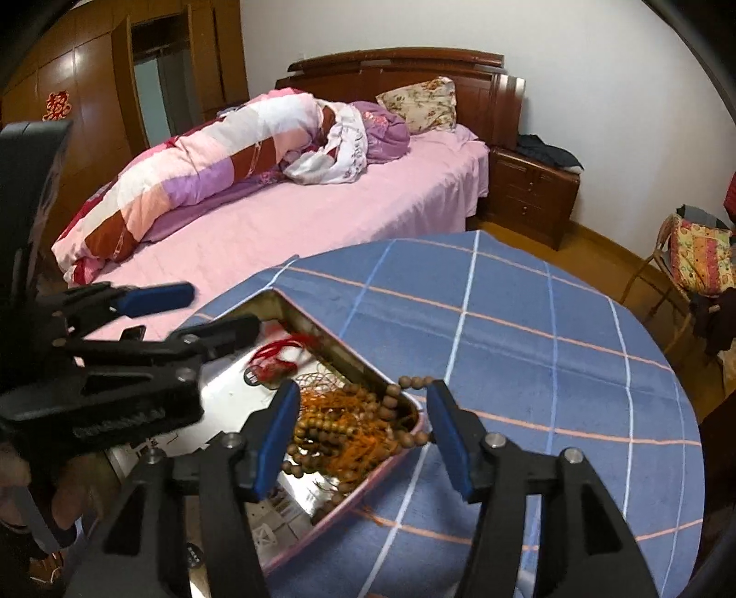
How far is point (549, 144) from me, looking through this camera? Tell me briefly. Answer: It's about 1.222m away.
how far away is point (130, 351) from point (190, 261)
Tell me briefly. Answer: Close to 0.607m.
Point (244, 333) is it farther from camera than point (130, 351)? Answer: Yes.
If I drew a straight line from point (244, 333) to point (197, 236), how long would it be? Tell me briefly. Answer: ~0.681m
Depth estimate for point (190, 261), please. Tell me briefly. Answer: 0.576m, roughly.
What's the length of the vector from point (584, 179) to point (549, 144)? Tell me briefly. Answer: That's roughly 0.313m.
